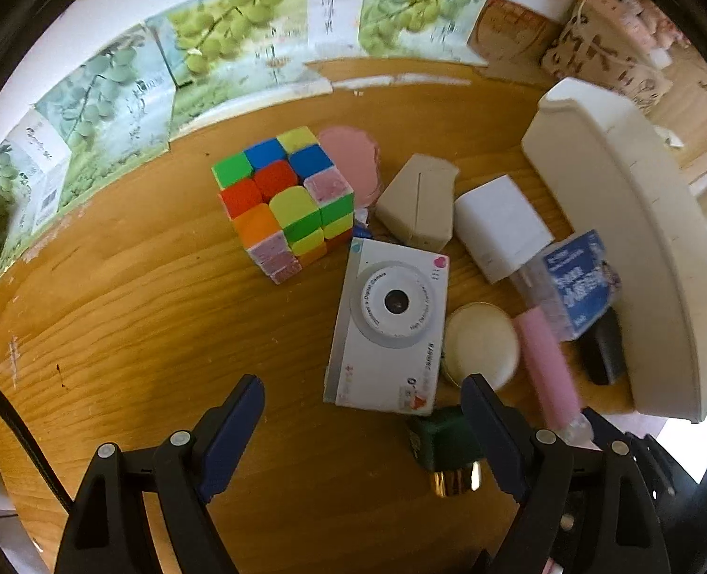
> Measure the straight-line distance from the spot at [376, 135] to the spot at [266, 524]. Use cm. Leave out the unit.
28.0
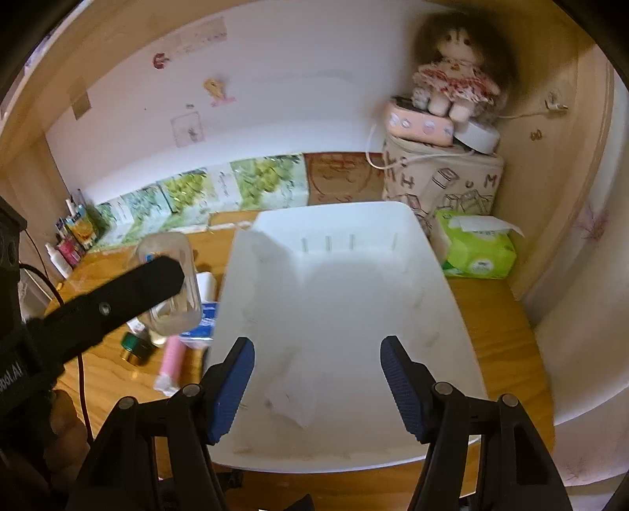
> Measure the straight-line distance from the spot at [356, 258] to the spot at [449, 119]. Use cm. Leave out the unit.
26.9
